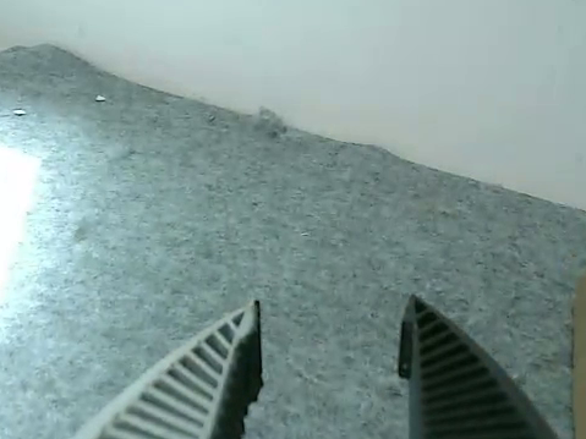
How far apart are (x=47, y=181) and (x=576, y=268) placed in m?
0.426

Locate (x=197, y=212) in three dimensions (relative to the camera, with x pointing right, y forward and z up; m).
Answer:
(-0.074, 0.433, 0.006)

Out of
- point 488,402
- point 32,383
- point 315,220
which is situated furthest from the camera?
point 315,220

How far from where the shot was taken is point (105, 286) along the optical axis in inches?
14.51

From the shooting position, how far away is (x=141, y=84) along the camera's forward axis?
546mm

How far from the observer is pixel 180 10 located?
52.7cm

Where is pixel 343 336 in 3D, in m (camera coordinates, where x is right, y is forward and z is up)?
(0.033, 0.366, -0.078)

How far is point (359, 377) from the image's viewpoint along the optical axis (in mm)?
346

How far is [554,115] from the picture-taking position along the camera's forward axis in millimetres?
493

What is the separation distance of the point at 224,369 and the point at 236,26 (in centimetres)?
47.0

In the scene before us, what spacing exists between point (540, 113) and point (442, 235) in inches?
5.95

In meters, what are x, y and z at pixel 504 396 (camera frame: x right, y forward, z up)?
(0.034, 0.088, -0.028)

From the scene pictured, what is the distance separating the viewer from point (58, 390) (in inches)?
12.28

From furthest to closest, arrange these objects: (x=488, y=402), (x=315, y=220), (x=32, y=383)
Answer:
(x=315, y=220) > (x=32, y=383) > (x=488, y=402)

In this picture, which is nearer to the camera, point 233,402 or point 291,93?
point 233,402

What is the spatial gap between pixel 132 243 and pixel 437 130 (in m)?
0.306

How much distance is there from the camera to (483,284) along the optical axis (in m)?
0.423

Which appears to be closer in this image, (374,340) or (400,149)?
(374,340)

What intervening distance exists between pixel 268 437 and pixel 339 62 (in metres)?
0.342

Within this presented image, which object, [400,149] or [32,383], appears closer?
[32,383]

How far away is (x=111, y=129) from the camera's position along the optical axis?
491 mm

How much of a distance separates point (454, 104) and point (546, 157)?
4.04 inches

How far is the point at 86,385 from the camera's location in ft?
1.041
